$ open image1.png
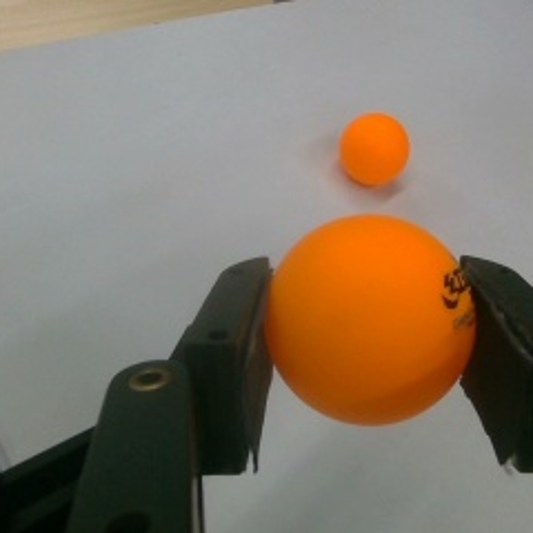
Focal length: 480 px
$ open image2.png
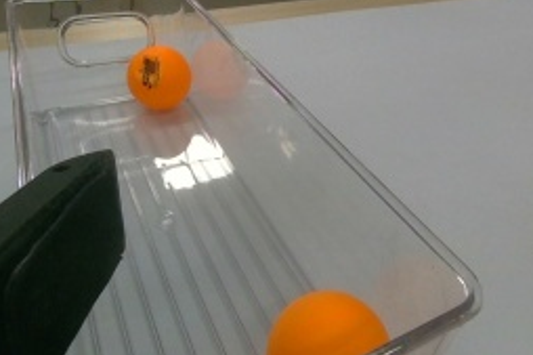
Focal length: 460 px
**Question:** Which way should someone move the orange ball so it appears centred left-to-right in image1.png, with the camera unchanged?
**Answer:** Left.

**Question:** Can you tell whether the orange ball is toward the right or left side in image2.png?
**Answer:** Left.

